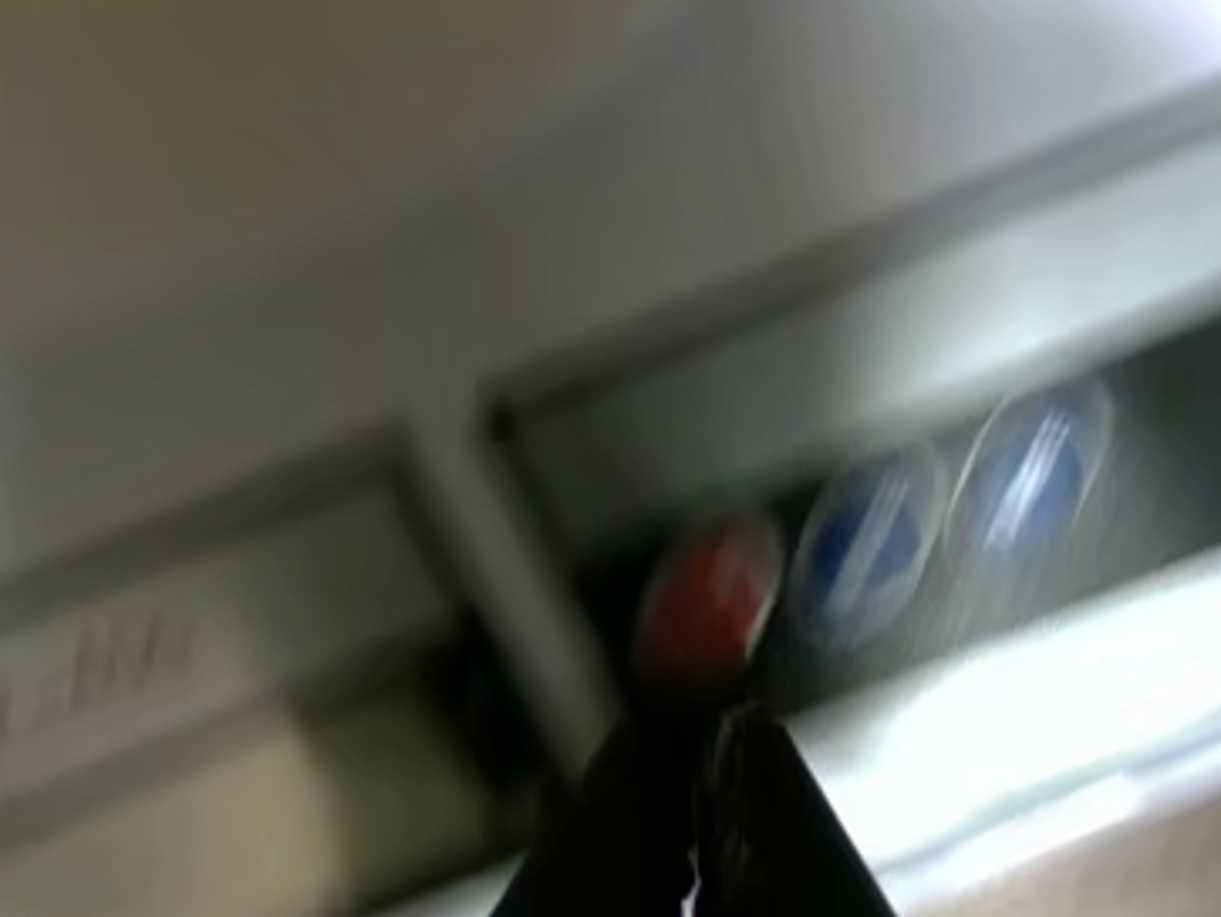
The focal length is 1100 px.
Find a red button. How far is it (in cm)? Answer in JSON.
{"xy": [703, 598], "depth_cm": 9.1}
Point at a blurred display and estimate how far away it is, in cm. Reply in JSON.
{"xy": [52, 689], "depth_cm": 8.8}
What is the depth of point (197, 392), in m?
0.084
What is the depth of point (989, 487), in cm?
9.1
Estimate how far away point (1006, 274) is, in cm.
8.7
